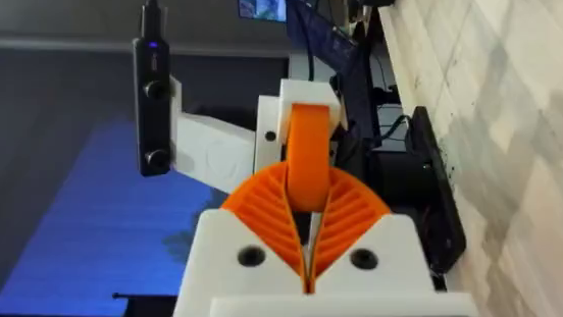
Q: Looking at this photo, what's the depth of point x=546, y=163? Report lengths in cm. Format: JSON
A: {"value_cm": 24}
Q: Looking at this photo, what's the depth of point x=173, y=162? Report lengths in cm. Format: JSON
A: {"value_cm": 35}
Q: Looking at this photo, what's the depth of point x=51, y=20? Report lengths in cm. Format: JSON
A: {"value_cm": 330}
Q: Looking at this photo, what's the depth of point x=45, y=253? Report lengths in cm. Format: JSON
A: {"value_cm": 245}
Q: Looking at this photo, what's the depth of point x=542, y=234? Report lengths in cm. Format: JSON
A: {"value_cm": 24}
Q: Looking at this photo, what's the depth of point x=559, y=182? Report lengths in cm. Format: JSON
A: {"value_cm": 23}
